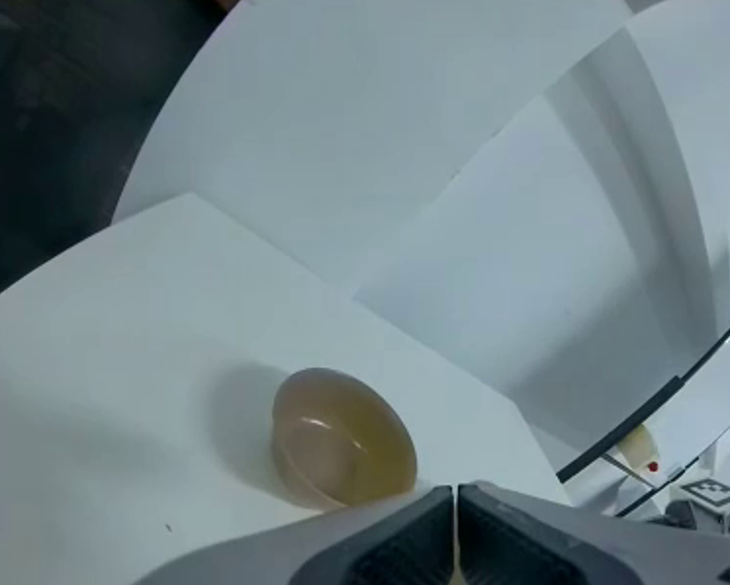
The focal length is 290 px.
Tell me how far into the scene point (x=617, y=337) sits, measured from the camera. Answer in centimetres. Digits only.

76.4

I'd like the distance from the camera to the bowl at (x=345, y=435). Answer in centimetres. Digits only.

22.3

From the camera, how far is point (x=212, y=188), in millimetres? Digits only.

435

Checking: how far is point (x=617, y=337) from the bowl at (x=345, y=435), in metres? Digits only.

1.026

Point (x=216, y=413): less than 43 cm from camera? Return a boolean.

true

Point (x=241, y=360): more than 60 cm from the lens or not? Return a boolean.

false

